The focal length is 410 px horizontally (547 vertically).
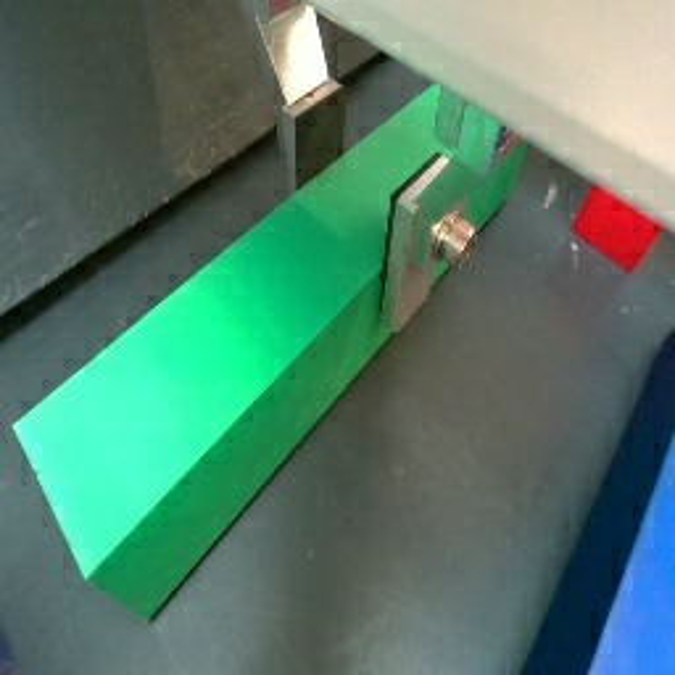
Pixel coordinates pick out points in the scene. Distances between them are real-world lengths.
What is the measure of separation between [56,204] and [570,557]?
0.202 meters

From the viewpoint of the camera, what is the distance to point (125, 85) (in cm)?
16.6

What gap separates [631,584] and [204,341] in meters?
0.119

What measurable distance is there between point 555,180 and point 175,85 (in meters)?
0.190

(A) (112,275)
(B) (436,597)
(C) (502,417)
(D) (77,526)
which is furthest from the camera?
(A) (112,275)

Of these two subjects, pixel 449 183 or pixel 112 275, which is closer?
pixel 449 183

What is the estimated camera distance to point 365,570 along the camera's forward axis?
12.4cm

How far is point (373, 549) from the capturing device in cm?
12.7

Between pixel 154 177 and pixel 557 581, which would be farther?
pixel 154 177

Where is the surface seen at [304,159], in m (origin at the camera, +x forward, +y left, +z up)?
(0.162, 0.010, 0.053)

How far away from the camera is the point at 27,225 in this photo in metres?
0.151

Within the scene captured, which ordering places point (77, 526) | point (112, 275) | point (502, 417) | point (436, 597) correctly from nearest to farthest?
point (77, 526)
point (436, 597)
point (502, 417)
point (112, 275)

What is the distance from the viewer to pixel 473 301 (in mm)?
174

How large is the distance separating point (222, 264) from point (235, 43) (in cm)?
10.3

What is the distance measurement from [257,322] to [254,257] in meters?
0.022

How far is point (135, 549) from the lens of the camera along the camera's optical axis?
0.107 metres

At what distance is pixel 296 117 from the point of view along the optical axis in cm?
14.7

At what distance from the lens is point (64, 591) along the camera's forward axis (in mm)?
117

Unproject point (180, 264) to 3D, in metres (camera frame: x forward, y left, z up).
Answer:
(0.175, 0.063, 0.024)

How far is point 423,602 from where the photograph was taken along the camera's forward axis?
12.1cm

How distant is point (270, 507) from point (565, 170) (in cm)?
20.1

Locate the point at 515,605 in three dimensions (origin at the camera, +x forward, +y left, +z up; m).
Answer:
(0.122, -0.055, -0.059)
